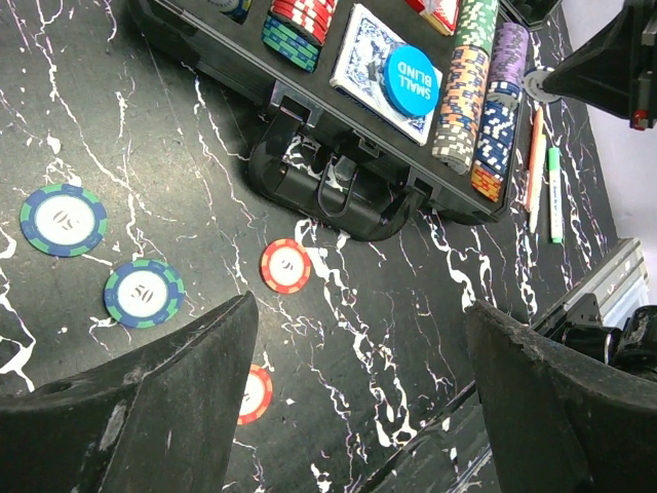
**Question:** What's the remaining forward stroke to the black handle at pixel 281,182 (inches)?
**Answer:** 5.9

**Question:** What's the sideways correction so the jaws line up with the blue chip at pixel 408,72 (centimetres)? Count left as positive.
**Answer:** -3.2

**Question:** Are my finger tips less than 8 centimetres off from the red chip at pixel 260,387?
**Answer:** no

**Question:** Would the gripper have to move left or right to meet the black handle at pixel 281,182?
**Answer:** left

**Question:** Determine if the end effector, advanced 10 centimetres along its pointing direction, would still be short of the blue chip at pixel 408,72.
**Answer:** yes

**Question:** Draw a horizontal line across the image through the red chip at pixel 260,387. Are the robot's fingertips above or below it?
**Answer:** above

